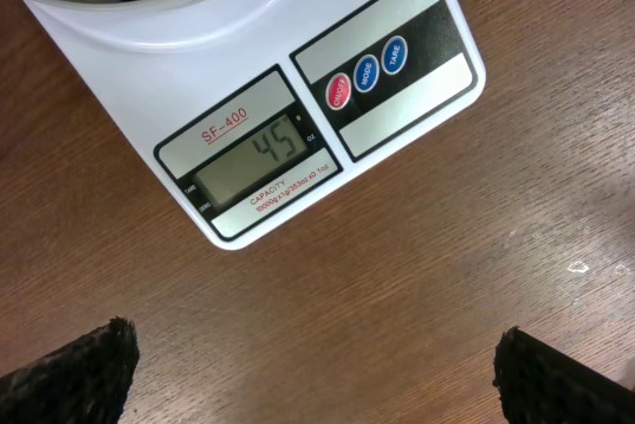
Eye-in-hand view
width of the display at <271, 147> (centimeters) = 1.8
